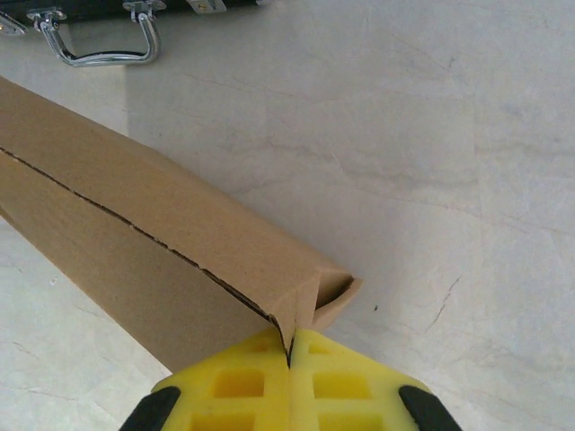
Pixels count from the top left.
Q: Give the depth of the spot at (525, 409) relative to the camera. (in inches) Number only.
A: 9.0
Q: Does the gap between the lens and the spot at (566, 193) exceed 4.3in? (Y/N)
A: Y
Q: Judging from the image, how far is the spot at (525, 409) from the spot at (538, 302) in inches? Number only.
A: 2.8
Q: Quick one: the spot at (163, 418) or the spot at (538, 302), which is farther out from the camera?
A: spot at (538, 302)
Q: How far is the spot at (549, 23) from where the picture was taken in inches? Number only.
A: 9.3
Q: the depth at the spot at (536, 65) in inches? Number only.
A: 9.3
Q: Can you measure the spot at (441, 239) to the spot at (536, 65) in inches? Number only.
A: 5.2
